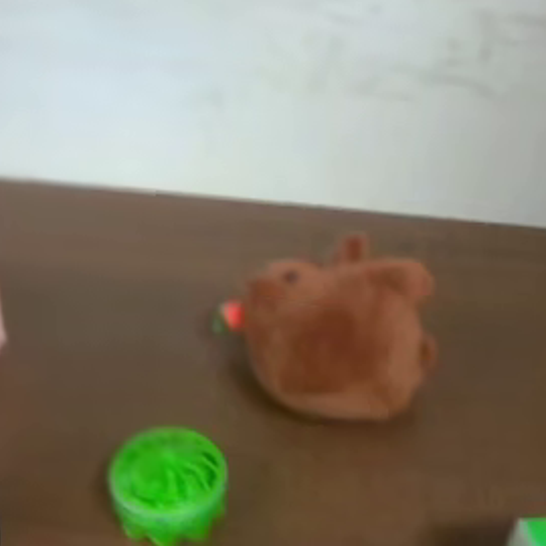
[request] the brown plush at (338, 336) how wide
Give it in centimeters. A rough figure will do. Reply in plain English. (Use "N/A" if it's out of view.)
[reply] roughly 10 centimetres
[request] I'd like the distance from the camera to the green ridged wheel. Give it in centimeters. A rough figure will do. Reply in plain English. (Use "N/A" if it's out of view.)
[reply] Its depth is about 29 centimetres.
